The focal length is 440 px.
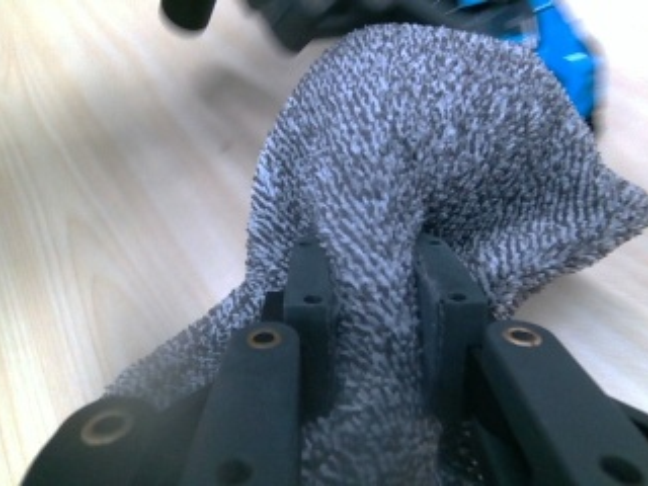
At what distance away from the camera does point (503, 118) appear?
9.2 cm

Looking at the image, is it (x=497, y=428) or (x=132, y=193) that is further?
(x=132, y=193)

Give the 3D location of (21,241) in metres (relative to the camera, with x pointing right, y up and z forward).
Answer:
(-0.146, 0.001, 0.212)

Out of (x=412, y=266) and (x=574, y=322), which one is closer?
(x=412, y=266)

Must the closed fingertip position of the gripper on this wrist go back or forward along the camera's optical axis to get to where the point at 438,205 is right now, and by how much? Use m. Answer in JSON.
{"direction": "back", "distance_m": 0.018}

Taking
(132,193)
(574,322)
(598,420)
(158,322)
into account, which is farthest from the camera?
(132,193)

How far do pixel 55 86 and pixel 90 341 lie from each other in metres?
0.180

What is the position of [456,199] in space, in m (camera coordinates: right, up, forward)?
(0.028, 0.009, 0.094)

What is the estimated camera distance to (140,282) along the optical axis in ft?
0.600

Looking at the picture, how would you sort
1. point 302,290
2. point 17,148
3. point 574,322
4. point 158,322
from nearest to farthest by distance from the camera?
1. point 302,290
2. point 574,322
3. point 158,322
4. point 17,148

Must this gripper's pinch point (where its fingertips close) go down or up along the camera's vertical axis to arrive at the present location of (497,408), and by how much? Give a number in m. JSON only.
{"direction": "down", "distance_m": 0.018}

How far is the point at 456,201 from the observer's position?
94mm

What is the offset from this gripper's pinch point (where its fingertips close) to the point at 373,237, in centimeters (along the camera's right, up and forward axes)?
(0.0, 0.7, -2.5)

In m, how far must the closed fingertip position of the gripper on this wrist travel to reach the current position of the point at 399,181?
0.030

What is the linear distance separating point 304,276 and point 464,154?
4.2 centimetres

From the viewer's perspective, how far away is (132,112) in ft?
0.779

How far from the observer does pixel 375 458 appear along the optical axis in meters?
0.073

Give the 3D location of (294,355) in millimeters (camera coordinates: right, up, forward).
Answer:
(-4, -16, 65)

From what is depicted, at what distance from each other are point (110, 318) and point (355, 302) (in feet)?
0.438

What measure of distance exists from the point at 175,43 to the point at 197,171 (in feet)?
0.339

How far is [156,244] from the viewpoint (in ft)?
0.624

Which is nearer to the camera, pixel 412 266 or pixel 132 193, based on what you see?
pixel 412 266

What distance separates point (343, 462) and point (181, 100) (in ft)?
0.691

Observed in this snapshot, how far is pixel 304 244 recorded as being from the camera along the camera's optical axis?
0.094m

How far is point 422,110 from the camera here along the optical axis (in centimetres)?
9.3

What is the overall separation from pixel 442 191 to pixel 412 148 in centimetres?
1.1

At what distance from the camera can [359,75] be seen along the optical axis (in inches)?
3.86
